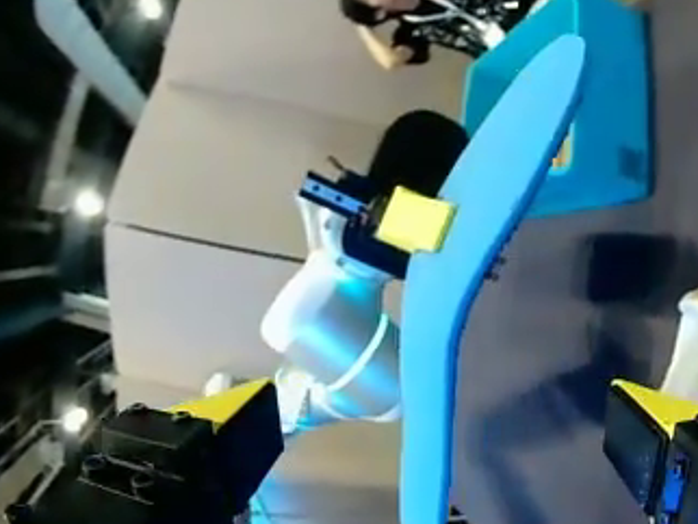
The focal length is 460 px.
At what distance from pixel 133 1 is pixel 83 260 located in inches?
136.17

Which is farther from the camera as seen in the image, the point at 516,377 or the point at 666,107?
the point at 516,377

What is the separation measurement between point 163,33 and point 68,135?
70.45 inches

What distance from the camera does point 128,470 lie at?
2.97 inches

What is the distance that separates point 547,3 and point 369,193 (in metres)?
0.524

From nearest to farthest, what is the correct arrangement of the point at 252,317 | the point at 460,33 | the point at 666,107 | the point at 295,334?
1. the point at 295,334
2. the point at 666,107
3. the point at 460,33
4. the point at 252,317

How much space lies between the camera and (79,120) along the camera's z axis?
4.939 metres

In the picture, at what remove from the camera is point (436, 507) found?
17.0 centimetres

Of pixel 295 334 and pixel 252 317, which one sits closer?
pixel 295 334

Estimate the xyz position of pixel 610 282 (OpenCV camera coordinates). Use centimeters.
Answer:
(36.2, 3.5, 56.5)

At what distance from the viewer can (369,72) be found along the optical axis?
73.97 inches

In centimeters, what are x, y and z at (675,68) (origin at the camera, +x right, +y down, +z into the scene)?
(43.1, -26.2, 45.8)

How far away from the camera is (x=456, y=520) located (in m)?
2.203

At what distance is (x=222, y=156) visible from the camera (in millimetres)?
1785

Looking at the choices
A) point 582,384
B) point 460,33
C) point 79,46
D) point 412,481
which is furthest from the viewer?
point 79,46

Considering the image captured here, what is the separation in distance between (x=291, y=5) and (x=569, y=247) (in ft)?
5.414

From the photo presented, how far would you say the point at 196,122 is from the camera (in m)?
1.798

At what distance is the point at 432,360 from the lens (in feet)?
0.571

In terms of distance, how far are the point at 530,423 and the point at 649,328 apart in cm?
30.5

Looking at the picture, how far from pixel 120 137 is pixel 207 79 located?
4376 millimetres

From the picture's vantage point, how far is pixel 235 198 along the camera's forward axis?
1.761 meters

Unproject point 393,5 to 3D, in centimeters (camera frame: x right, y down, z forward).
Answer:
(13.1, -95.9, 151.7)

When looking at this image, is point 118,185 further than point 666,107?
Yes
